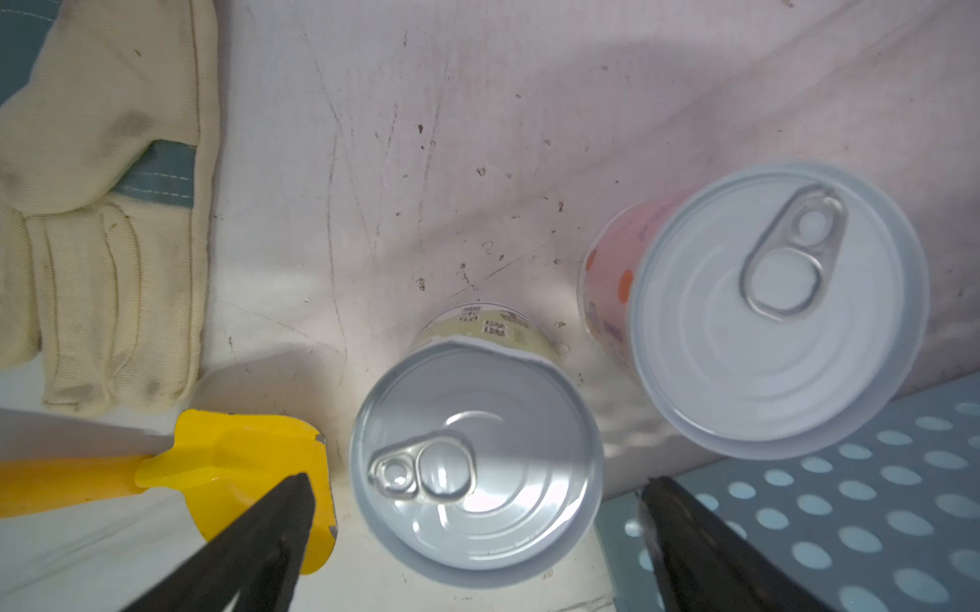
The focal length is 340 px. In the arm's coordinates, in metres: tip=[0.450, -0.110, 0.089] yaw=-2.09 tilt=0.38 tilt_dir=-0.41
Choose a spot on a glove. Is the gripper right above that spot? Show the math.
Glove: pixel (106, 212)
Spot straight below the gripper: (483, 479)
Gap right in the image ~ -0.160 m
Gap up in the image ~ 0.082 m
Image right, in the arm's axes = (cos(yaw), sin(yaw)) = (cos(-2.09), sin(-2.09)) = (-0.496, -0.868)
Image up, in the arm's axes = (-sin(yaw), cos(yaw)) = (0.868, -0.496)
Move = gap right * image right + gap up * image up = -0.160 * (-0.496, -0.868) + 0.082 * (0.868, -0.496) = (0.151, 0.098) m
Target = tip + move = (0.450, -0.110) + (0.151, 0.098) = (0.601, -0.012) m
Length of the move = sqrt(0.151**2 + 0.098**2) = 0.180 m
Lined up (within 0.02 m)? 0.180 >= 0.02, so no
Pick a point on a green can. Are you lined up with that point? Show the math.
Green can: pixel (478, 460)
Spot straight below the gripper: (483, 479)
Gap right in the image ~ -0.001 m
Gap up in the image ~ 0.006 m
Image right, in the arm's axes = (cos(yaw), sin(yaw)) = (cos(-2.09), sin(-2.09)) = (-0.496, -0.868)
Image up, in the arm's axes = (-sin(yaw), cos(yaw)) = (0.868, -0.496)
Move = gap right * image right + gap up * image up = -0.001 * (-0.496, -0.868) + 0.006 * (0.868, -0.496) = (0.006, -0.002) m
Target = tip + move = (0.450, -0.110) + (0.006, -0.002) = (0.456, -0.112) m
Length of the move = sqrt(0.006**2 + (-0.002)**2) = 0.006 m
Lined up (within 0.02 m)? 0.006 < 0.02, so yes
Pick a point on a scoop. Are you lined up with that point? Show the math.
Scoop: pixel (239, 465)
Spot straight below the gripper: (483, 479)
Gap right in the image ~ -0.120 m
Gap up in the image ~ -0.030 m (measured in the arm's xy plane; from this camera angle, the point appears above the landing spot)
Image right, in the arm's axes = (cos(yaw), sin(yaw)) = (cos(-2.09), sin(-2.09)) = (-0.496, -0.868)
Image up, in the arm's axes = (-sin(yaw), cos(yaw)) = (0.868, -0.496)
Move = gap right * image right + gap up * image up = -0.120 * (-0.496, -0.868) + (-0.030) * (0.868, -0.496) = (0.033, 0.119) m
Target = tip + move = (0.450, -0.110) + (0.033, 0.119) = (0.483, 0.009) m
Length of the move = sqrt(0.033**2 + 0.119**2) = 0.123 m
Lined up (within 0.02 m)? 0.123 >= 0.02, so no
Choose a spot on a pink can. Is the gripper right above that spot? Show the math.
Pink can: pixel (774, 312)
Spot straight below the gripper: (483, 479)
Gap right in the image ~ 0.079 m
Gap up in the image ~ 0.047 m
Image right, in the arm's axes = (cos(yaw), sin(yaw)) = (cos(-2.09), sin(-2.09)) = (-0.496, -0.868)
Image up, in the arm's axes = (-sin(yaw), cos(yaw)) = (0.868, -0.496)
Move = gap right * image right + gap up * image up = 0.079 * (-0.496, -0.868) + 0.047 * (0.868, -0.496) = (0.002, -0.092) m
Target = tip + move = (0.450, -0.110) + (0.002, -0.092) = (0.452, -0.202) m
Length of the move = sqrt(0.002**2 + (-0.092)**2) = 0.092 m
Lined up (within 0.02 m)? 0.092 >= 0.02, so no
